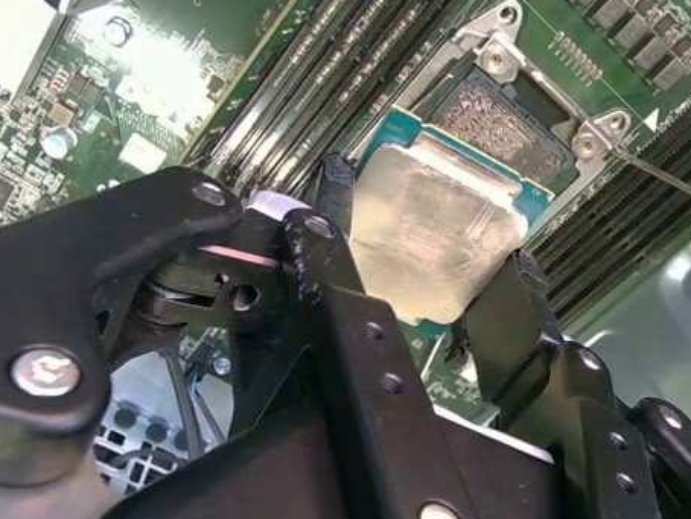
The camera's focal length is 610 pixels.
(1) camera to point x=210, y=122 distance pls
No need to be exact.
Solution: Roughly 0.21 m.
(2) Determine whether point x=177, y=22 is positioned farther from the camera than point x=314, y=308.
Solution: yes
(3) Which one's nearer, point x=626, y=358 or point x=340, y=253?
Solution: Point x=340, y=253 is nearer.
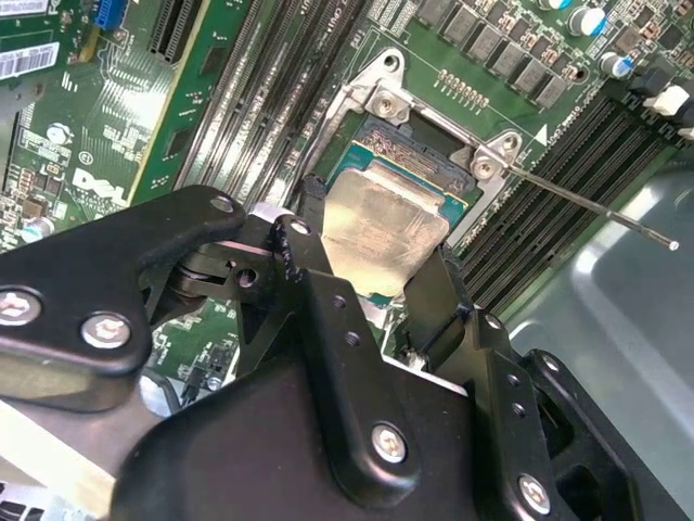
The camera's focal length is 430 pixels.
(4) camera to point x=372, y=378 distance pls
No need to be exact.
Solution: Roughly 0.07 m.
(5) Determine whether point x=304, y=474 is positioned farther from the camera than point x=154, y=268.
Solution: no
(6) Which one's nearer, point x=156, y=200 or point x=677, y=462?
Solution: Point x=156, y=200 is nearer.
